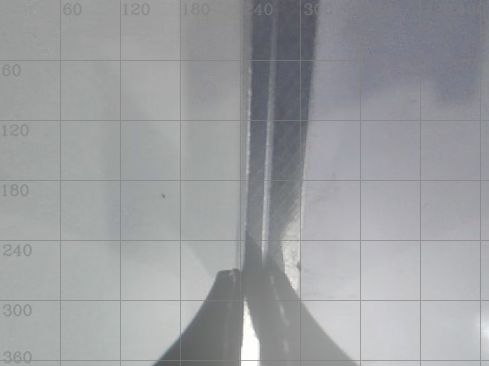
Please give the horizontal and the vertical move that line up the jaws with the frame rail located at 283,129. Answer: right 0.8 cm and up 5.2 cm
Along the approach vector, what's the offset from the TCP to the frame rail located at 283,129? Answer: approx. 0.9 cm
